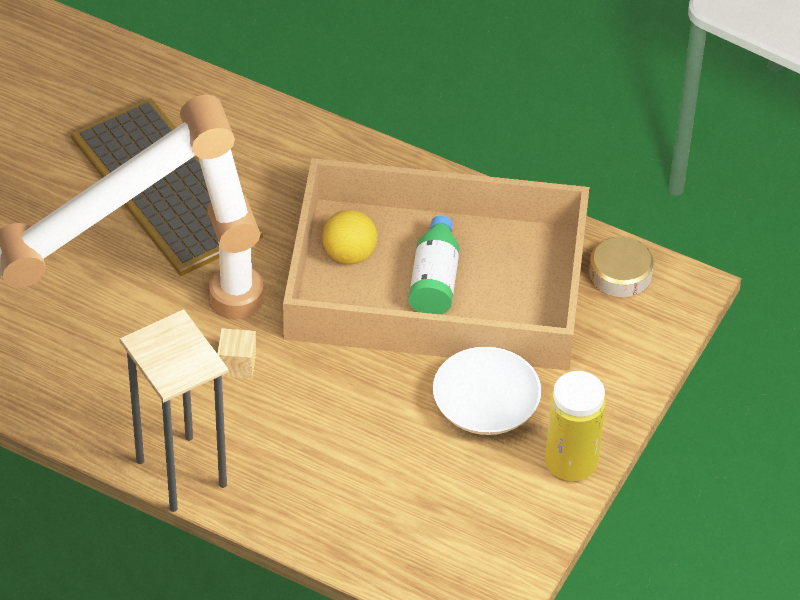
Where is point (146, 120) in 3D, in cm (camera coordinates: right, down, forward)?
(-35.6, -25.2, 397.5)

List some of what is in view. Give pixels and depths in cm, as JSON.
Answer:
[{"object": "bottle", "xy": [435, 268], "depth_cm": 375.4}, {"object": "bowl", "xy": [487, 390], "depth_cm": 369.6}]

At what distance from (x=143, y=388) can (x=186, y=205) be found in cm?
31.0

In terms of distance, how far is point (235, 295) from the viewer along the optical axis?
375.1cm

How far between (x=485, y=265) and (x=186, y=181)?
432mm

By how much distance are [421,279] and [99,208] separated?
0.474 metres

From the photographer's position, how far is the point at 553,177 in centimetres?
516.8

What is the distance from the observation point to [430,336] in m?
3.706

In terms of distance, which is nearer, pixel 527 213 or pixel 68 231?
pixel 68 231

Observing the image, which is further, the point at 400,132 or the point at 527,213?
the point at 400,132

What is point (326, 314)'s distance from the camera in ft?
12.132

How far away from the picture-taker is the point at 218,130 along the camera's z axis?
3485 millimetres

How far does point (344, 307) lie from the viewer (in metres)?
3.690

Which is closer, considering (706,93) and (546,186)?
(546,186)

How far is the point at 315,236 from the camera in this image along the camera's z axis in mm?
3862

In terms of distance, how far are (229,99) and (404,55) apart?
136.7 cm

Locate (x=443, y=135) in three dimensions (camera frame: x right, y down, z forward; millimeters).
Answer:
(80, -304, 5229)

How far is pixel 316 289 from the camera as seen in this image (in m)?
3.802
